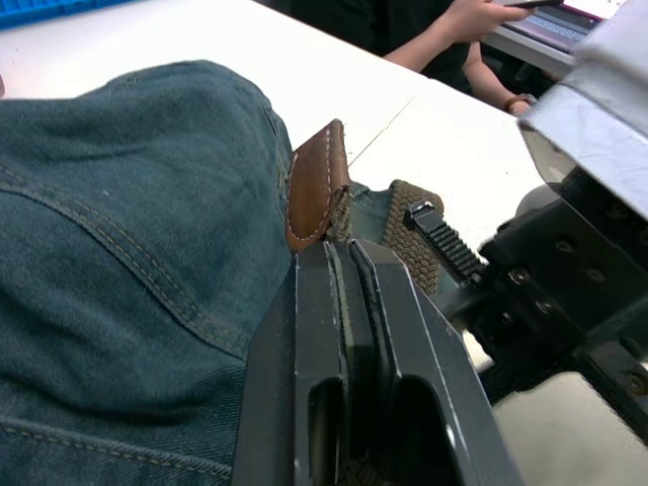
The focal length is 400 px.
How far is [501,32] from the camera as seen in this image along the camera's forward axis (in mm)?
815

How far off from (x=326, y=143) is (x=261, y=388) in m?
0.078

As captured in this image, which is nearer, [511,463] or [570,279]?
[511,463]

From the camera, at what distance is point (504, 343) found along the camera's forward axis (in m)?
0.128

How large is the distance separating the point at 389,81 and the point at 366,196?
32.3 centimetres

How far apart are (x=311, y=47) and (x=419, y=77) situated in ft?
0.547

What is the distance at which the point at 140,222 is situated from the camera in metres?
0.157

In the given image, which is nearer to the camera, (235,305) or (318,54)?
(235,305)

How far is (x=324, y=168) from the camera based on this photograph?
11.1cm

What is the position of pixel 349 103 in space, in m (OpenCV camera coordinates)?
(0.030, -0.161, 0.464)

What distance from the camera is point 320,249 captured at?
8.0 centimetres

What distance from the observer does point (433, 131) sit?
462 millimetres

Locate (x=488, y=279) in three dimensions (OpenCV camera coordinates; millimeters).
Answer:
(55, 13, 132)

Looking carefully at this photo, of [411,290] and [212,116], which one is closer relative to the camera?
[411,290]

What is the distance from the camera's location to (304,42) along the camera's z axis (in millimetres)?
572

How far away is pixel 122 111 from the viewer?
18.9 centimetres

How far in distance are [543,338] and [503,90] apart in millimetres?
891
